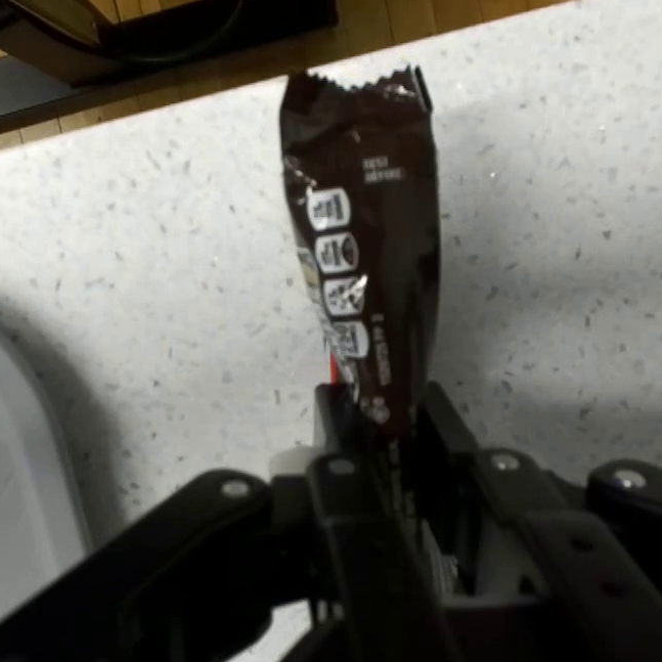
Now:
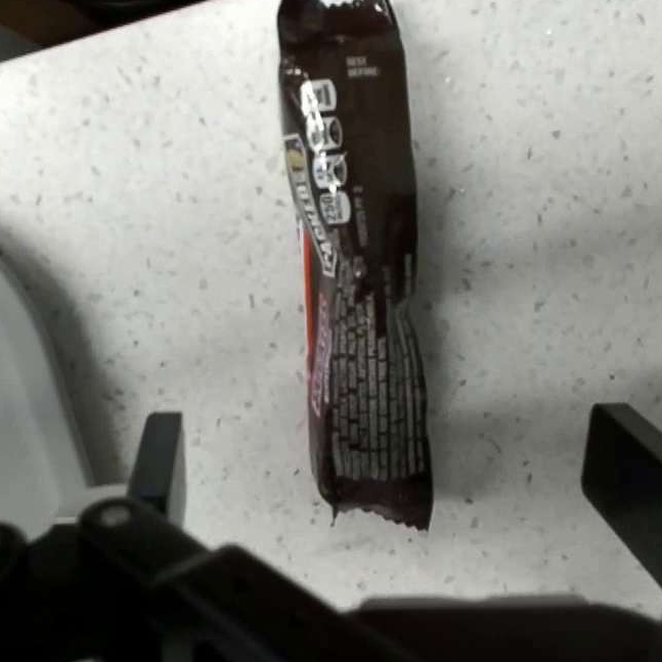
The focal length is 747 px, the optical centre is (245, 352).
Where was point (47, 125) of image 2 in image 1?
[70, 208]
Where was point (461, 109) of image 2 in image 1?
[507, 206]
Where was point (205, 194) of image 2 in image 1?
[232, 284]
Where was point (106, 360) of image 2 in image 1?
[123, 452]
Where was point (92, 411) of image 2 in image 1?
[105, 504]
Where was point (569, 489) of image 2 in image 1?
hidden
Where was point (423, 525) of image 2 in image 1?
hidden
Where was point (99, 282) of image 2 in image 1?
[117, 372]
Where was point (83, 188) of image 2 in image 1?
[105, 274]
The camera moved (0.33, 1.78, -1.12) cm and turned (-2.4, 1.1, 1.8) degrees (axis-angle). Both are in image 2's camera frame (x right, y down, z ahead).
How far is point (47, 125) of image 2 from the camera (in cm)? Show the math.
Match in image 1: (70, 208)
Lens distortion: small
With the camera's turn undone = (70, 208) rotated by (2.4, -1.1, -1.8) degrees = (48, 180)
Disparity in y = 180 − 125 = 55 px
Pixels from centre = 180 − 352 = -172 px
Depth = (focal length × move down − pixels from centre × move ahead) ÷ disparity = (747 × 1.78 − (-172) × (-1.12)) ÷ 55 = (1329.66 − 192.64) ÷ 55 = 1137.02 ÷ 55 = 20.7 cm
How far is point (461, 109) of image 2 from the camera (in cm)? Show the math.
Match in image 1: (507, 206)
Lens distortion: small
With the camera's turn undone = (507, 206) rotated by (2.4, -1.1, -1.8) degrees = (488, 166)
Disparity in y = 166 − 109 = 57 px
Pixels from centre = 166 − 352 = -186 px
Depth = (focal length × move down − pixels from centre × move ahead) ÷ disparity = (747 × 1.78 − (-186) × (-1.12)) ÷ 57 = (1329.66 − 208.32) ÷ 57 = 1121.34 ÷ 57 = 19.7 cm
